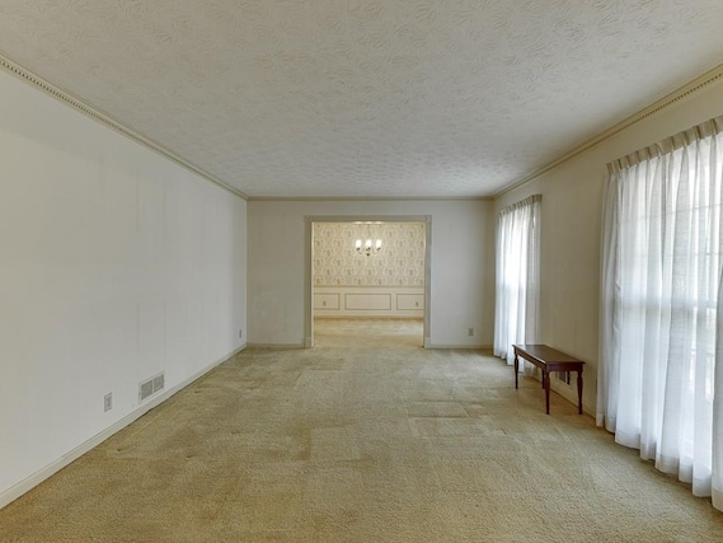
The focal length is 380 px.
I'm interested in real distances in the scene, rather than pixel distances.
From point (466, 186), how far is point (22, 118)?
4935 mm

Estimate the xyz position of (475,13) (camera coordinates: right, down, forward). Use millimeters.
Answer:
(534, -1207, 1780)

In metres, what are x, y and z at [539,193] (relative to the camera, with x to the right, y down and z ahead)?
(2.23, -0.97, 4.78)

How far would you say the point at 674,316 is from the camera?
2.55 m

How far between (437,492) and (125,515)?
6.00ft

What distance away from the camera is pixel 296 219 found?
6.65 meters

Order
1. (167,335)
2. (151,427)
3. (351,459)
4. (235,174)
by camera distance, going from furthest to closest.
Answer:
1. (235,174)
2. (167,335)
3. (151,427)
4. (351,459)

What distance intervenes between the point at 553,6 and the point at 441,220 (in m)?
4.88

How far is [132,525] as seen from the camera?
2.05m

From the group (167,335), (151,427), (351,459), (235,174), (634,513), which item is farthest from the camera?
(235,174)

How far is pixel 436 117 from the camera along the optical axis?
3013 millimetres

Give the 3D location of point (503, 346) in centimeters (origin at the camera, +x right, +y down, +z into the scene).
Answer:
(217, 114, 581)

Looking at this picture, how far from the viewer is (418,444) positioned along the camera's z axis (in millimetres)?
3030

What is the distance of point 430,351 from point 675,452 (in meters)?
3.98

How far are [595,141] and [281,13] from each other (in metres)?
3.11

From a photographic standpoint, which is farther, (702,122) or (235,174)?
(235,174)

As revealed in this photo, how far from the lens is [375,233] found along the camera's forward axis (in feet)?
34.8

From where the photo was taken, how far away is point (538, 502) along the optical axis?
229 cm

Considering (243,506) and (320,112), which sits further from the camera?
(320,112)

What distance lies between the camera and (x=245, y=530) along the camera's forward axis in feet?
6.60

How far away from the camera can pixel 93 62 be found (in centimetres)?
222

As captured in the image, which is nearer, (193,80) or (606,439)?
(193,80)

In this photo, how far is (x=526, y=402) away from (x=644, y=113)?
2.83 meters
